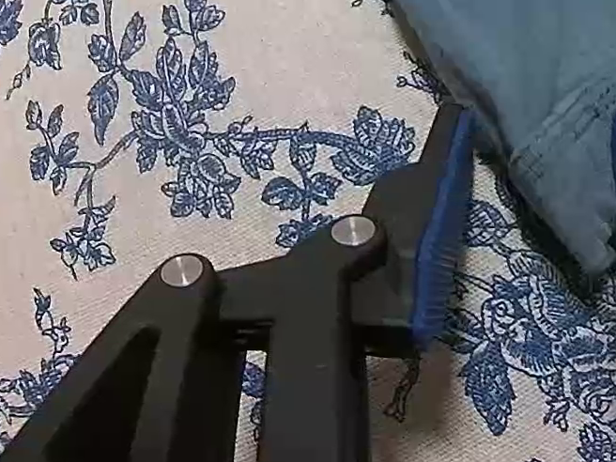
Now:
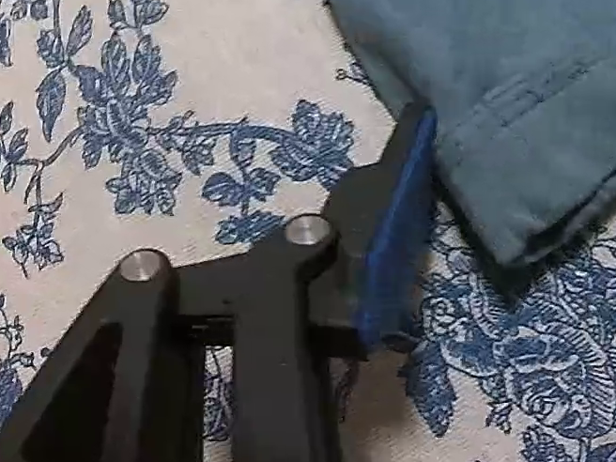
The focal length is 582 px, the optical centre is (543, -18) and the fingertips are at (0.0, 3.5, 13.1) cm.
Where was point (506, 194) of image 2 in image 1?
[588, 204]
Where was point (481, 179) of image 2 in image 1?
[563, 191]
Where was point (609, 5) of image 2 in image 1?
out of view
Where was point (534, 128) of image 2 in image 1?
[596, 138]
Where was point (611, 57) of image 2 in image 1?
out of view
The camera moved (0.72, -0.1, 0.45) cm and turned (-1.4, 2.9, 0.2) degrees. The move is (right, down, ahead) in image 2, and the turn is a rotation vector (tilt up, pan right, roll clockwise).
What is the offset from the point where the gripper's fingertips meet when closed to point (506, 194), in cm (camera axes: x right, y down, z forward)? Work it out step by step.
In image 1: (588, 204)
Lens distortion: too large to triangulate
Estimated depth: about 11.5 cm
Right of the camera: about -0.8 cm
Down from the camera: about 4.4 cm
Offset = (right, down, depth) - fingertips = (-0.8, 4.4, 11.5) - (0.0, 3.5, 13.1) = (-0.8, 0.9, -1.6) cm
Between the fingers? yes
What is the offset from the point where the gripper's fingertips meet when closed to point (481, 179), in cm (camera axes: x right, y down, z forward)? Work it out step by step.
In image 1: (563, 191)
Lens distortion: too large to triangulate
Estimated depth: about 11.6 cm
Right of the camera: about -1.3 cm
Down from the camera: about 4.1 cm
Offset = (right, down, depth) - fingertips = (-1.3, 4.1, 11.6) - (0.0, 3.5, 13.1) = (-1.3, 0.6, -1.5) cm
Between the fingers? yes
